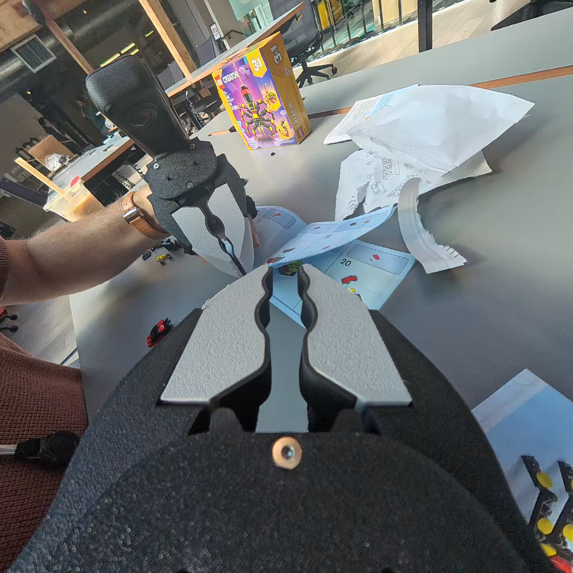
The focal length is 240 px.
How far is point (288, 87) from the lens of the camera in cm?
38.7

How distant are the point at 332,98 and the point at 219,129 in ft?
1.438

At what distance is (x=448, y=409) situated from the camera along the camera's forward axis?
0.202ft

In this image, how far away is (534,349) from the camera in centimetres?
13.4

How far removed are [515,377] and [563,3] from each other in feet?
8.054

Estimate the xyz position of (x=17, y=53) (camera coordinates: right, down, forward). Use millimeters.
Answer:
(-5056, -4367, 4513)

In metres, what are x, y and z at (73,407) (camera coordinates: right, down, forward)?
(-0.235, 0.134, 0.266)

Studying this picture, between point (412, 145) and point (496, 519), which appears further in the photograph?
point (412, 145)

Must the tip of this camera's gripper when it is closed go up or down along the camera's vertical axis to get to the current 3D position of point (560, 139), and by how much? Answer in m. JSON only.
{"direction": "up", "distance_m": 0.115}

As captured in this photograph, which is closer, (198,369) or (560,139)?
(198,369)

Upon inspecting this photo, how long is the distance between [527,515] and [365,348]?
0.114 m

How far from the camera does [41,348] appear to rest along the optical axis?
7.208 ft

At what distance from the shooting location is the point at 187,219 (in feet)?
0.756

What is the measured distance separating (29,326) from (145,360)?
382.2 cm

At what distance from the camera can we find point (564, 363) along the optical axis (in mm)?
126

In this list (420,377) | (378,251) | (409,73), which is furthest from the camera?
(409,73)

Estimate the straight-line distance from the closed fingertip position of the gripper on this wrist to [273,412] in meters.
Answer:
0.110

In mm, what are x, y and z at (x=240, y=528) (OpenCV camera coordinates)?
(-8, 40, 40)

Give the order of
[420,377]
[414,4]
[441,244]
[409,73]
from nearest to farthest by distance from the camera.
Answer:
[420,377], [441,244], [409,73], [414,4]

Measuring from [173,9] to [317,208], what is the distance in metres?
7.689

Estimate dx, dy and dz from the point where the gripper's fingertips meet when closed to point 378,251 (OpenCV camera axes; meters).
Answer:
(0.085, -0.022, 0.078)

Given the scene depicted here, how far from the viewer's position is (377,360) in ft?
0.243

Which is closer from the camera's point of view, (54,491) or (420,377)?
(420,377)

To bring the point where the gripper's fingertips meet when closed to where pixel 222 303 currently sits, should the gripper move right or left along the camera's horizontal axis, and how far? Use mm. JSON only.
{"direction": "left", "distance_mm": 25}

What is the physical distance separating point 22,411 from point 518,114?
0.498 m

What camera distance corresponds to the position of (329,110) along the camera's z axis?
0.471m

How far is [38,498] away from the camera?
19.5cm
